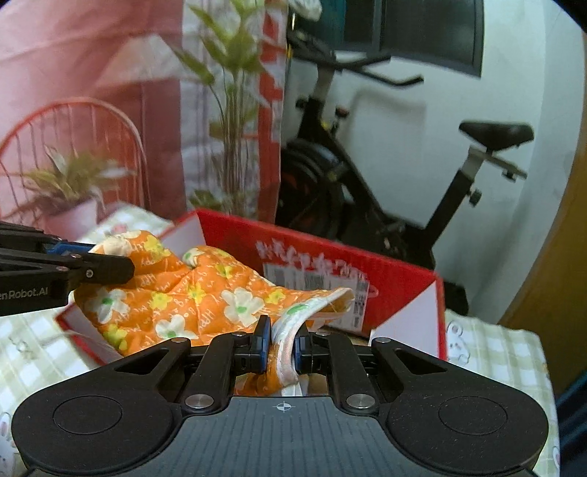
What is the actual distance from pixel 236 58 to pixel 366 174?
2.519ft

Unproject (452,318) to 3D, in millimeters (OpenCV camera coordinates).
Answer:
(289, 104, 388)

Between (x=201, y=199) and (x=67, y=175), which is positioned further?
(x=201, y=199)

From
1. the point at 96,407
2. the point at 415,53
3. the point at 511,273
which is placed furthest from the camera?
the point at 415,53

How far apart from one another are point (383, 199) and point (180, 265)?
1.14 meters

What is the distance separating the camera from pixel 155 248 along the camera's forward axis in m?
0.19

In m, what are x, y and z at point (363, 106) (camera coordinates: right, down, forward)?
(0.368, -0.666, 1.045)

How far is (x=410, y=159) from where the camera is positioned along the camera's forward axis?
1011mm

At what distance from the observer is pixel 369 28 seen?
93.6 cm

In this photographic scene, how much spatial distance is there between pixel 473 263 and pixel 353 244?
1.843 feet

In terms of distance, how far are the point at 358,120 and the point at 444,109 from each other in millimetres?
397

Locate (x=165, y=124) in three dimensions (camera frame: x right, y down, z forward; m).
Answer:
(-0.295, -0.341, 0.603)

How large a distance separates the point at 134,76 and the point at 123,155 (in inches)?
7.78

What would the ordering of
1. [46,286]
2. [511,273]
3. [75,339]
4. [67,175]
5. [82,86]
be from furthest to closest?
[511,273] > [67,175] > [82,86] > [75,339] > [46,286]

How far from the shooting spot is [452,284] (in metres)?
1.08

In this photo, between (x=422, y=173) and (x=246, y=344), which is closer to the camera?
(x=246, y=344)

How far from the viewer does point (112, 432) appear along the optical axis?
0.129 ft

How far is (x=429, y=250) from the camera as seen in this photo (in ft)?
2.77

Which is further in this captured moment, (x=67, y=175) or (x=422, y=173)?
(x=422, y=173)

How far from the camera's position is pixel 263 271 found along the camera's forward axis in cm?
34.6

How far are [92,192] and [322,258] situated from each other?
56.6cm

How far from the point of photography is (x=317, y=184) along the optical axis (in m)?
1.02

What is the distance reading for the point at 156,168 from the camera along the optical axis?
64.7 cm
